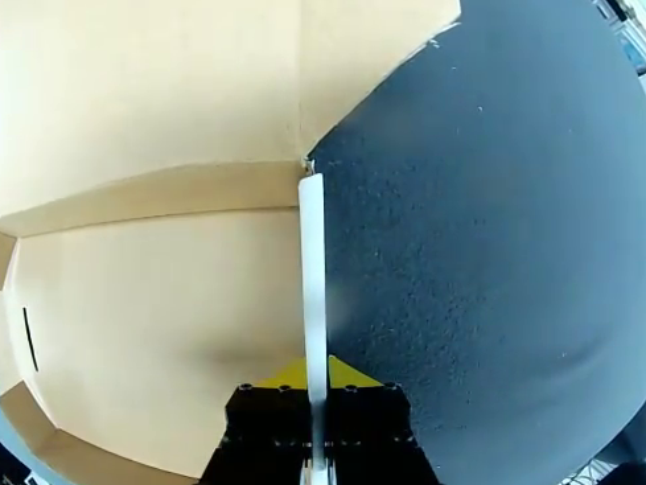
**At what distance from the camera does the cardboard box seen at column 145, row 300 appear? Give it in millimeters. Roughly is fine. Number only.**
98

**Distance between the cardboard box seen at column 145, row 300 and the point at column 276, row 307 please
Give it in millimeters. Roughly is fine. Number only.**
57

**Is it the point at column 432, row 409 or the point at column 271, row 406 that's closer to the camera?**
point at column 271, row 406

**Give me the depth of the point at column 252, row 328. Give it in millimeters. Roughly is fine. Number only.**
98

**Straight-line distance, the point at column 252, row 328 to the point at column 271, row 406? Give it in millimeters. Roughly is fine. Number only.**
37

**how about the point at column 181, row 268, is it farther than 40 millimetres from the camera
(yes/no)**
yes

